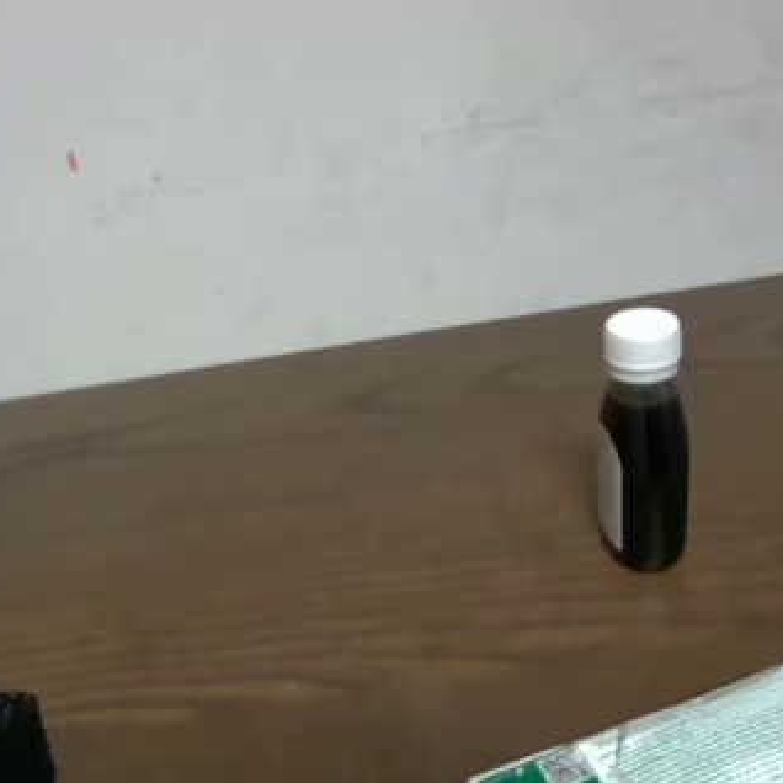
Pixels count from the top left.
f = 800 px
What's the distance from my viewpoint to the bottle seen at x=643, y=454?
[a] 0.329 m
[b] 0.655 m
Answer:
[a] 0.329 m
open gripper how much for the bottle seen at x=643, y=454?
[a] 0.035 m
[b] 0.024 m
Answer:
[a] 0.035 m
